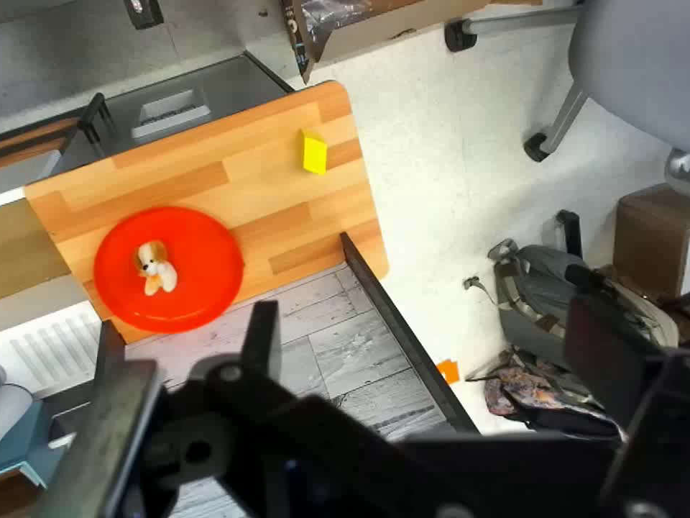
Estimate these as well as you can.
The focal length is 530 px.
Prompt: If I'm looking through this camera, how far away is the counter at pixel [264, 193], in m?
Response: 0.664 metres.

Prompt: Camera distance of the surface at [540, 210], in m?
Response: 1.453 metres.

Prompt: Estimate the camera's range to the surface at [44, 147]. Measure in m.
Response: 0.751 metres.

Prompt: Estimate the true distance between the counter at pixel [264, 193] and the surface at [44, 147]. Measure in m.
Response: 0.349 metres.

